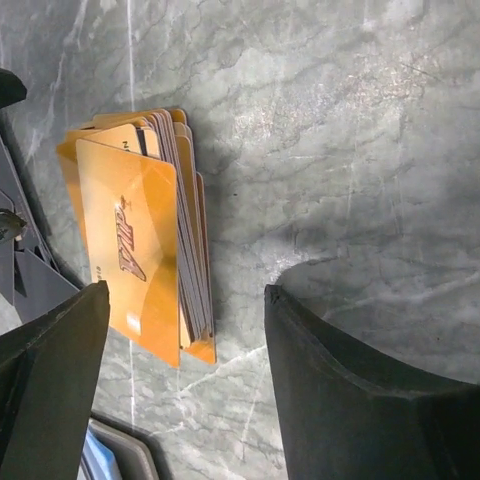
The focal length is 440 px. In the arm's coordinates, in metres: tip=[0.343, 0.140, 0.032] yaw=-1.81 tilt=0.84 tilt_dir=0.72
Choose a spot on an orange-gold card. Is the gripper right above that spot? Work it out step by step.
Orange-gold card: at (126, 180)
Where the gripper would land: (225, 269)
Error right in the picture ~ -0.030 m
Error up in the picture ~ 0.034 m
Picture right, in the arm's axes = (cos(yaw), sin(yaw)) = (cos(-1.81), sin(-1.81)) = (-0.237, -0.972)
Picture up, in the arm's axes = (-sin(yaw), cos(yaw)) = (0.972, -0.237)
Move = error right * picture right + error up * picture up = -0.030 * (-0.237, -0.972) + 0.034 * (0.972, -0.237) = (0.040, 0.021) m
New position = tip + move = (0.343, 0.140) + (0.040, 0.021) = (0.383, 0.161) m
Distance to move = sqrt(0.040**2 + 0.021**2) = 0.045 m
Lined up (within 0.02 m)? 0.045 >= 0.02, so no
